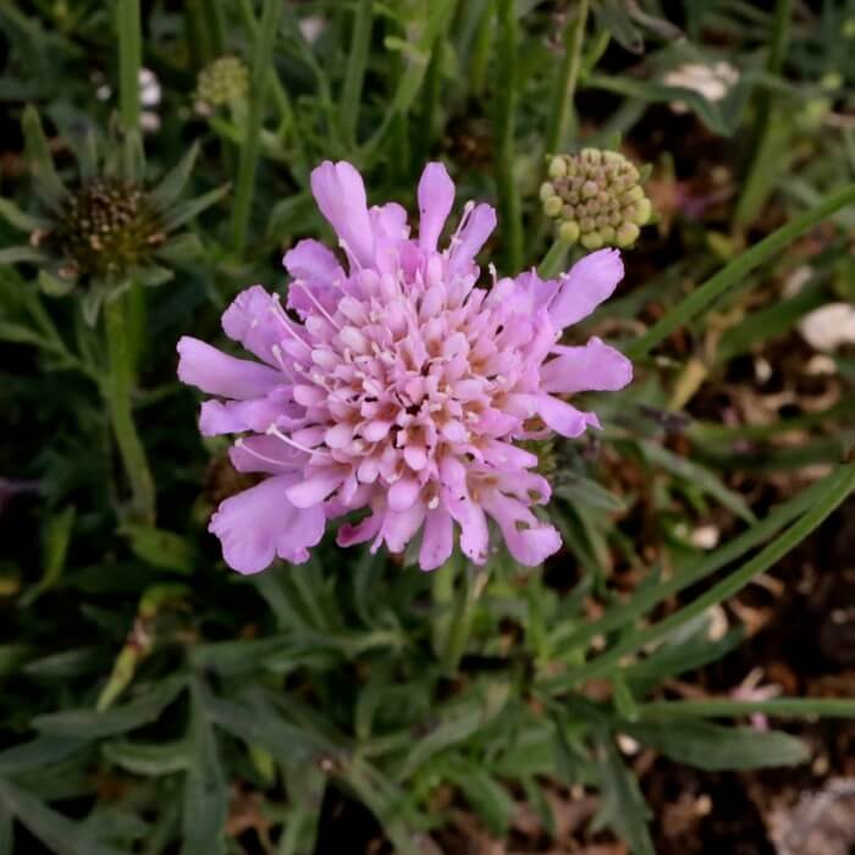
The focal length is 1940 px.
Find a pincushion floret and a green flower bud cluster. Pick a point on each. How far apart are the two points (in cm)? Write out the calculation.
Pincushion floret: pixel (398, 385), depth ≈ 20.0 cm
Green flower bud cluster: pixel (595, 198), depth ≈ 21.9 cm
Gap across the image ≈ 3.1 cm
Depth gap = 21.9 - 20.0 = 1.9 cm
Distance = √(gap across the image² + depth gap²) = √(3.1² + 1.9²) = 3.6 cm
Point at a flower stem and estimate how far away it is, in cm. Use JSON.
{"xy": [123, 411], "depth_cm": 25.1}
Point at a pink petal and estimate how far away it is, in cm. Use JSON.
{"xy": [265, 527], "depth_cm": 19.9}
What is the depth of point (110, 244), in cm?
24.1
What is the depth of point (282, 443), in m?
0.202
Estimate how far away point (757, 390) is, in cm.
36.8
